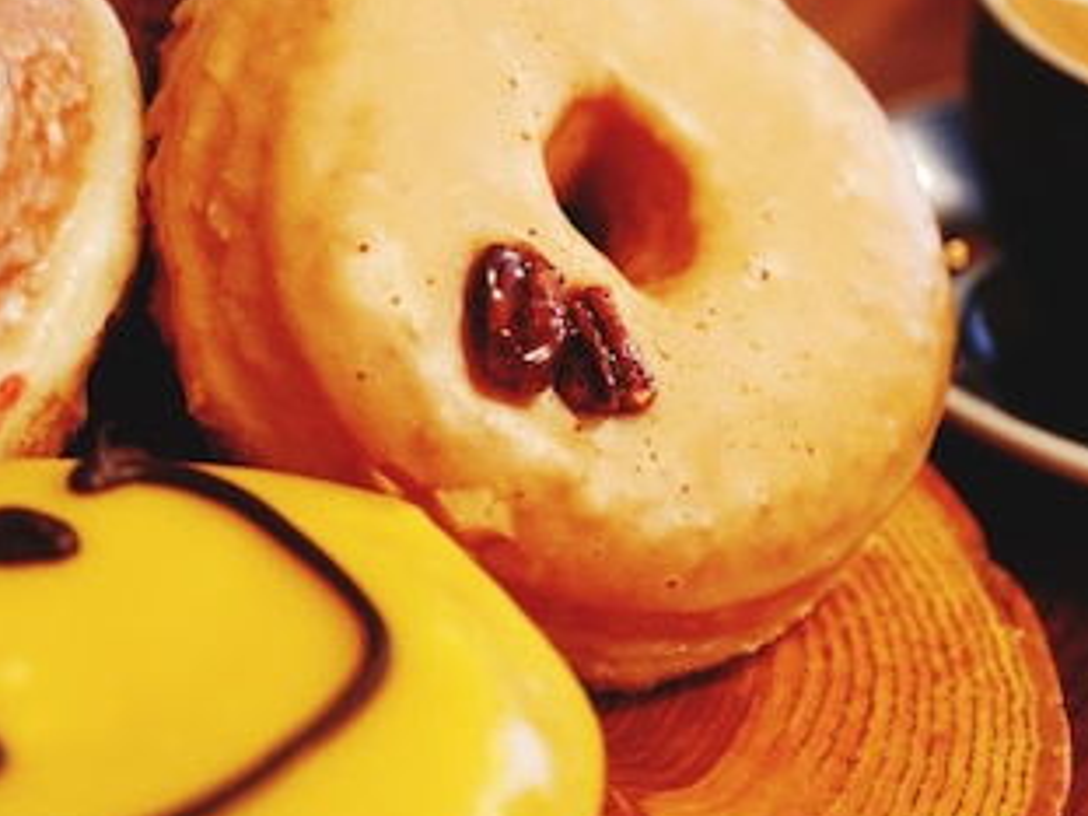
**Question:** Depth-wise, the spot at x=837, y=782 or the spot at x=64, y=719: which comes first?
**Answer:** It's the spot at x=64, y=719.

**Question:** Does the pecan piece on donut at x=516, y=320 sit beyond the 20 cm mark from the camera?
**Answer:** yes

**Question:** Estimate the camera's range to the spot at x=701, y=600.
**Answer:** Close to 45.9 cm.

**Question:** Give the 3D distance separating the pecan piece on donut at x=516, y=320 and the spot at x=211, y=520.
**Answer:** Roughly 5.2 cm in a straight line.

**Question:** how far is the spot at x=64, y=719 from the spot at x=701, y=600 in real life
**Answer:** 9.8 cm

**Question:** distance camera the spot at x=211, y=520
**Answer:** Roughly 41.5 cm.

